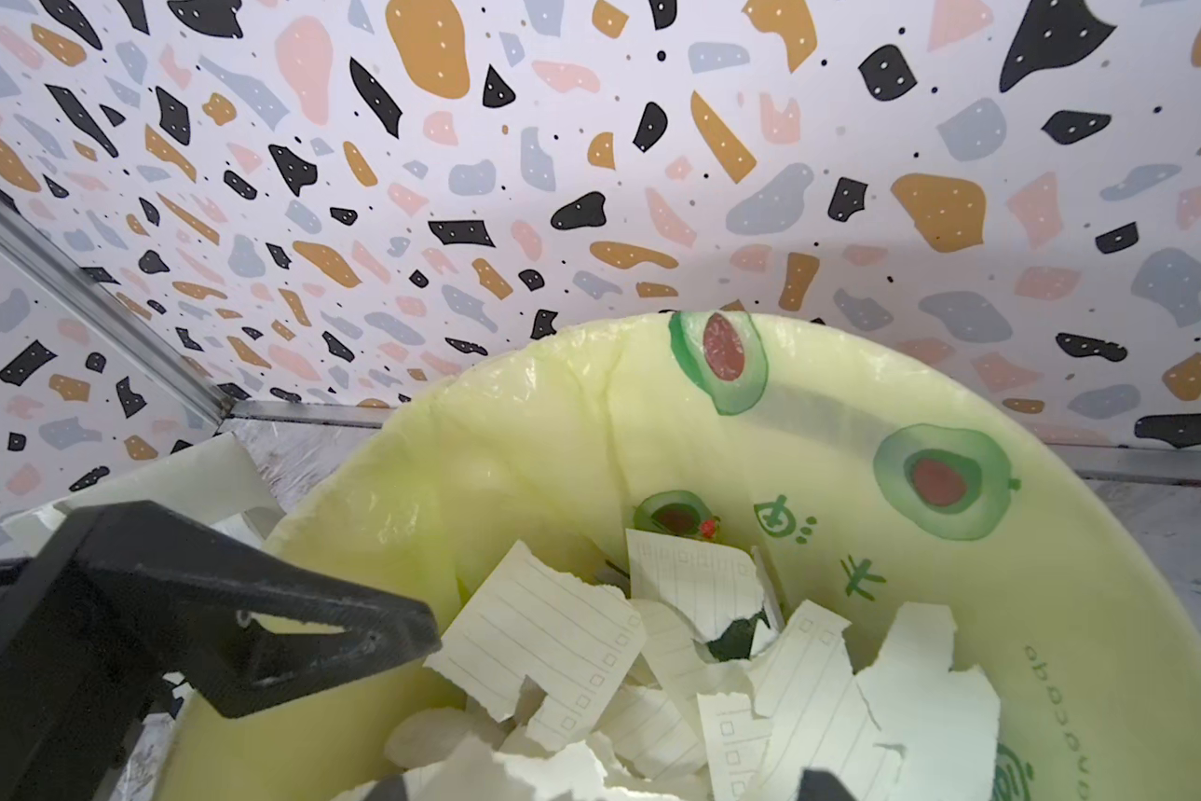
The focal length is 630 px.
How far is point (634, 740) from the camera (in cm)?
22.9
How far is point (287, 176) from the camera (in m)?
0.505
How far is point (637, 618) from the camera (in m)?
0.261
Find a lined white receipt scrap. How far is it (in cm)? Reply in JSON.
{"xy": [554, 629], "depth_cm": 25.6}
